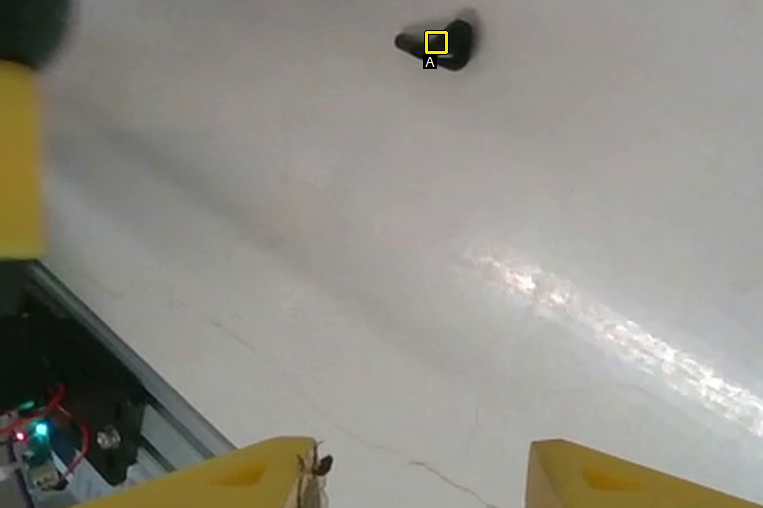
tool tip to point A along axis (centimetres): 17
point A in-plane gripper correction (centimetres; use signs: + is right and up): [0, 1]
